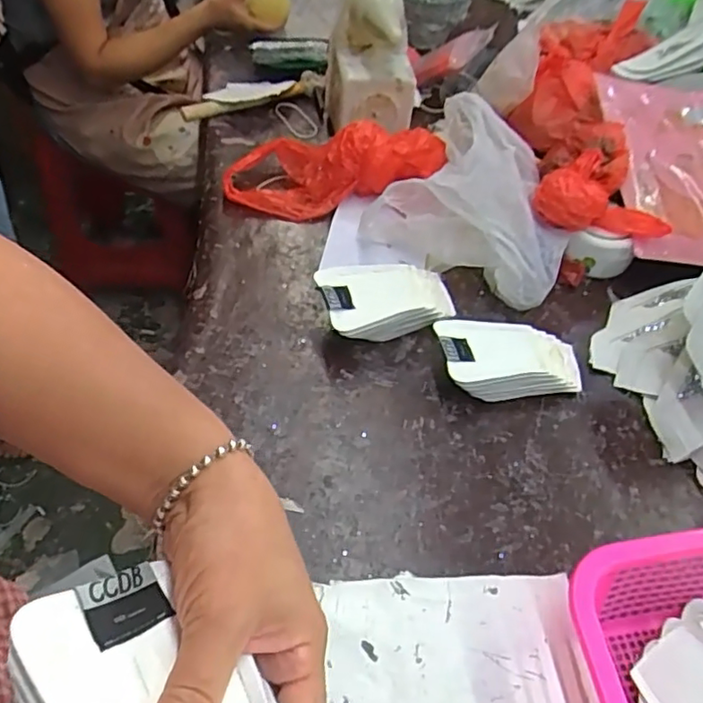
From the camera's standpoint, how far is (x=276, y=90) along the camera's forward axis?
39.48 inches

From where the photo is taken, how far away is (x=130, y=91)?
3.880 feet

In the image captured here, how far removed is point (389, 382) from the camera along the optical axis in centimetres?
64.7

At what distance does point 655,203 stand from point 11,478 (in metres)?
1.33

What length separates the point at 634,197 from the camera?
2.426 feet

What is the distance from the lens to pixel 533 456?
59.9 cm

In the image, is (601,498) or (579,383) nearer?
(601,498)

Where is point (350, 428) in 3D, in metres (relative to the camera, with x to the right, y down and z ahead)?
(-0.001, 0.077, 0.606)

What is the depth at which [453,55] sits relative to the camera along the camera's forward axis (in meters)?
0.93

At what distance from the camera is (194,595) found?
0.24m

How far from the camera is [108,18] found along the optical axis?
44.69 inches

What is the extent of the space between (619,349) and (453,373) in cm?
21.6

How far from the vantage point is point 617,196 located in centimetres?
73.8

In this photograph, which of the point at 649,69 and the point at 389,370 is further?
the point at 649,69

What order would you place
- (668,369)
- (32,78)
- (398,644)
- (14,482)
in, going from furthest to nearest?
(14,482), (32,78), (668,369), (398,644)

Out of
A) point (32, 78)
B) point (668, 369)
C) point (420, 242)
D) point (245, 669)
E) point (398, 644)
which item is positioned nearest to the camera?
point (245, 669)

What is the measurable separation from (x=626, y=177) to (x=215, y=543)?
2.214ft

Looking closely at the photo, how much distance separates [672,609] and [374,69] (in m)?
0.72

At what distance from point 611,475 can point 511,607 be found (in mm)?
186

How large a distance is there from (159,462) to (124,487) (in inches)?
0.93

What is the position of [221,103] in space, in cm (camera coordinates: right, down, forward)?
(-20.5, -39.0, 94.9)

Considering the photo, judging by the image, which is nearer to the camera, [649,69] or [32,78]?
[649,69]

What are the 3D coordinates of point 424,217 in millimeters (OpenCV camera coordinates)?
(88, -161, 726)
